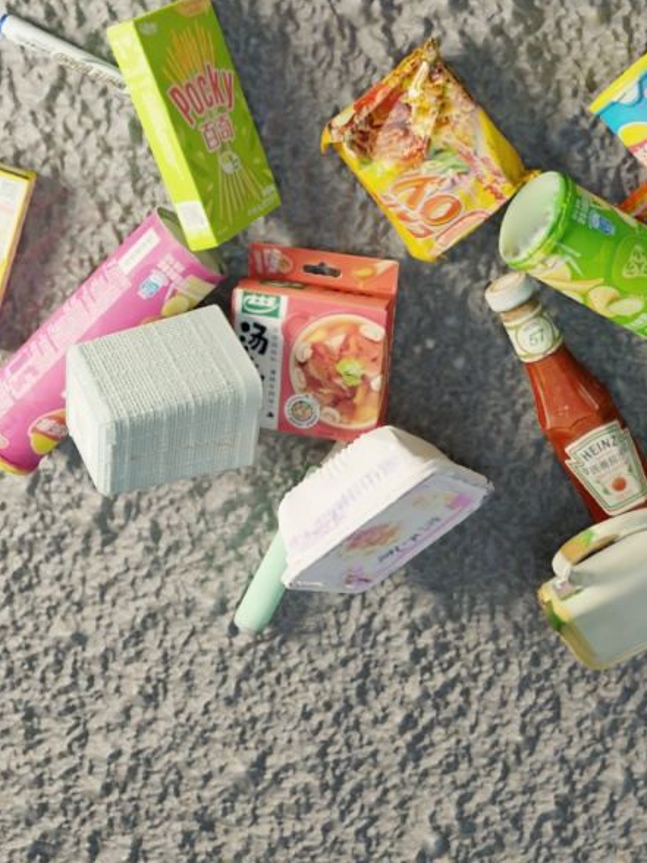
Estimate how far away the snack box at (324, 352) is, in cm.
96.1
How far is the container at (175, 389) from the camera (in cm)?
91.3
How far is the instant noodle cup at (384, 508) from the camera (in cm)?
96.1
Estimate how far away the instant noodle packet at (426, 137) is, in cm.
93.8
